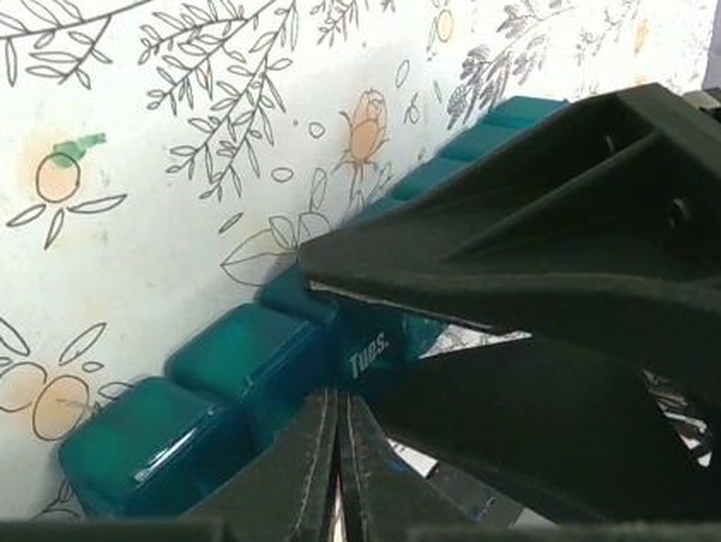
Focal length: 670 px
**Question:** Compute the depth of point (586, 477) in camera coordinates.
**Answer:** Approximately 14.7 cm

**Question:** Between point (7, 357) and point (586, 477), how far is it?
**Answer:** Approximately 12.0 cm

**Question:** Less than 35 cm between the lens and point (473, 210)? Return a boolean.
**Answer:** True

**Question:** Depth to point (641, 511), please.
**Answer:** Approximately 13.9 cm

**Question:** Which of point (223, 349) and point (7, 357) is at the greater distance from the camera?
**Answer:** Point (223, 349)

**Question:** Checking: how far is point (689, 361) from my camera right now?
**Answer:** Approximately 10.4 cm

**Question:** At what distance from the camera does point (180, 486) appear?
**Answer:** Approximately 12.0 cm

